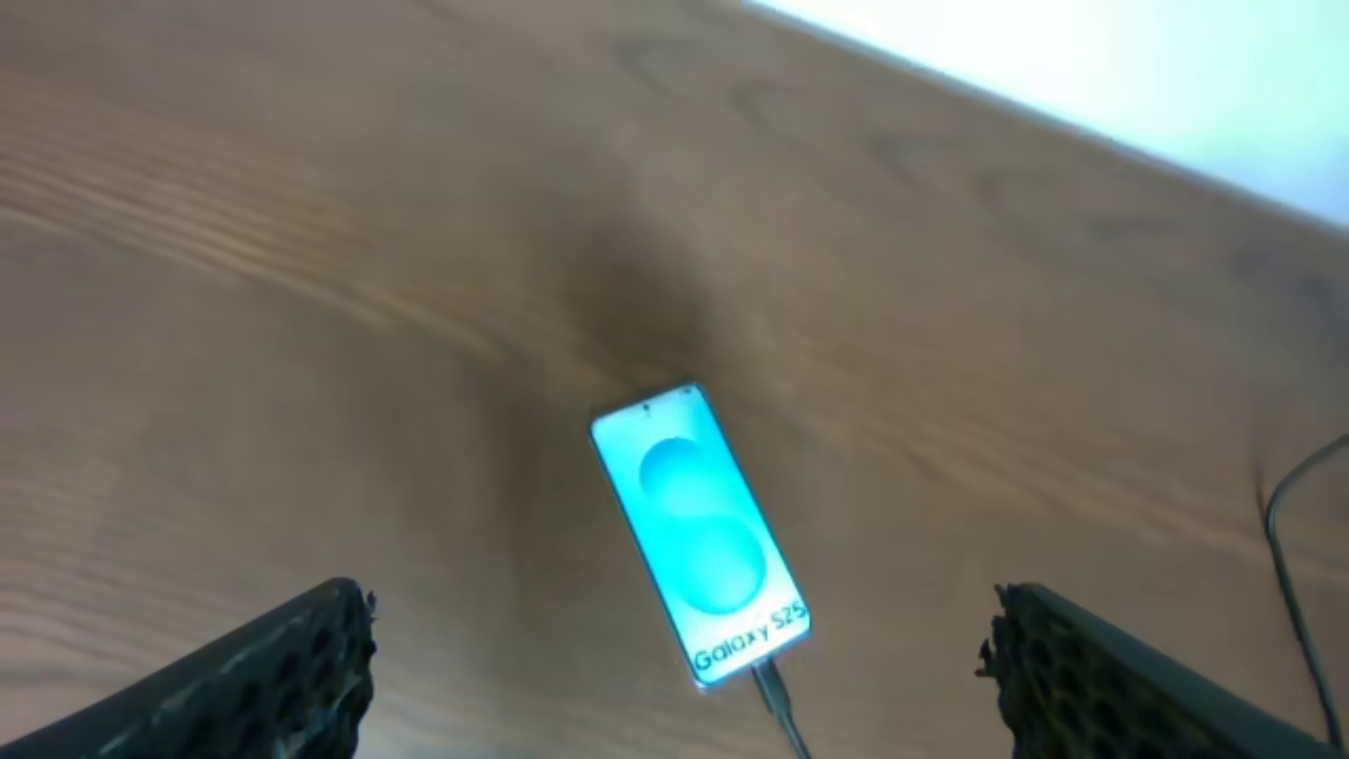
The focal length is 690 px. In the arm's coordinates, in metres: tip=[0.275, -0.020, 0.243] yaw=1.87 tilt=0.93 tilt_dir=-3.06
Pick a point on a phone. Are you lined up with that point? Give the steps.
Phone: at (719, 570)
Going straight down, the gripper lands at: (528, 677)
Offset right in the picture ~ 0.090 m
Offset up in the picture ~ 0.052 m
Picture right, in the arm's axes = (cos(yaw), sin(yaw)) = (cos(1.87), sin(1.87)) = (-0.295, 0.956)
Picture up, in the arm's axes = (-sin(yaw), cos(yaw)) = (-0.956, -0.295)
Move = offset right * picture right + offset up * picture up = 0.090 * (-0.295, 0.956) + 0.052 * (-0.956, -0.295) = (-0.076, 0.071) m
Goal = tip + move = (0.275, -0.020) + (-0.076, 0.071) = (0.199, 0.051) m
Distance to move = sqrt((-0.076)**2 + 0.071**2) = 0.104 m
Lined up (within 0.02 m)? 0.104 >= 0.02, so no
